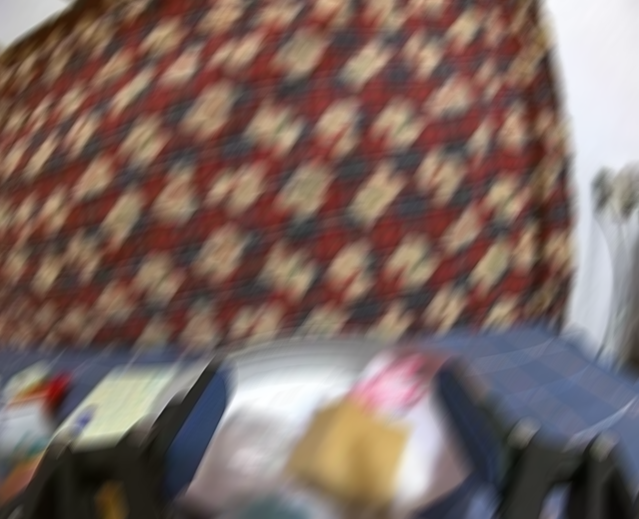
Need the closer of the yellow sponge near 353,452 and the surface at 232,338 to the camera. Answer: yellow sponge near 353,452
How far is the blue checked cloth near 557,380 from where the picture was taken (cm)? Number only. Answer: 28.0
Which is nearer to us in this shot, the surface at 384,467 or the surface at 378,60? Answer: surface at 384,467
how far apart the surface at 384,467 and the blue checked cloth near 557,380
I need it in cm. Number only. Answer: 27.9
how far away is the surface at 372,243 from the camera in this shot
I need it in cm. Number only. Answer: 45.6
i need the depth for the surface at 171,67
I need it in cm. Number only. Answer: 38.5
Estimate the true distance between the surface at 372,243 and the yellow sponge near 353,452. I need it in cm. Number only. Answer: 33.0
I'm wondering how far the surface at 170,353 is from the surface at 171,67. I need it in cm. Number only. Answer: 45.4
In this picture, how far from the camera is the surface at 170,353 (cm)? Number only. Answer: 44.1
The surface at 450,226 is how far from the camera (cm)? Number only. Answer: 44.8
